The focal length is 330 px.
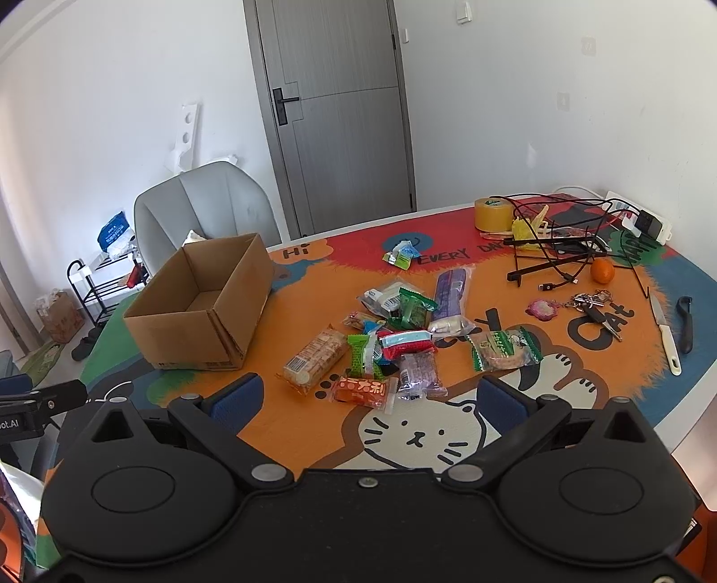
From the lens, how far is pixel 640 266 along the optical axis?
17.46 inches

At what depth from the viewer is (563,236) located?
53.0 cm

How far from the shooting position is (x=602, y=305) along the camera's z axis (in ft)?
1.244

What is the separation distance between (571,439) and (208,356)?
37.8 centimetres

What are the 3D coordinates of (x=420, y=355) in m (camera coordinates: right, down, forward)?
(0.053, 0.061, 0.336)

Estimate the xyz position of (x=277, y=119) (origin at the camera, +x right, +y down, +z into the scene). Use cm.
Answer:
(-50.8, -98.0, 164.1)

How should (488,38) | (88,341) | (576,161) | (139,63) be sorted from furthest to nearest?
(88,341)
(139,63)
(488,38)
(576,161)

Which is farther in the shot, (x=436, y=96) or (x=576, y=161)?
(x=436, y=96)

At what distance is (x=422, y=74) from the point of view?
1.424 m

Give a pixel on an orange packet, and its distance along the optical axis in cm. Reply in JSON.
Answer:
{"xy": [363, 390], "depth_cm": 30.8}

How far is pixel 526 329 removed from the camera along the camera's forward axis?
0.375 meters

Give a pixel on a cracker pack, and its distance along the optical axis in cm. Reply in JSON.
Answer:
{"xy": [314, 359], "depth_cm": 35.3}

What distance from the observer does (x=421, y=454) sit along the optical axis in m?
0.269

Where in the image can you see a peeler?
(687, 328)

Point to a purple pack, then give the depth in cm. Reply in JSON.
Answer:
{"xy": [453, 287], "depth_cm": 40.8}

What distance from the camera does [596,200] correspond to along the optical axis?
26.36 inches

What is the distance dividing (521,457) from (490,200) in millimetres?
627

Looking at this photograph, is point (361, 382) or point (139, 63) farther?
point (139, 63)

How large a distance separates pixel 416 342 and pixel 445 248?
0.264 meters

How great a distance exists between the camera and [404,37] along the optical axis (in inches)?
56.74

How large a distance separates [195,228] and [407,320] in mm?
838

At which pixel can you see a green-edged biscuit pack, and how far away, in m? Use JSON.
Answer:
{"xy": [502, 350], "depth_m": 0.327}
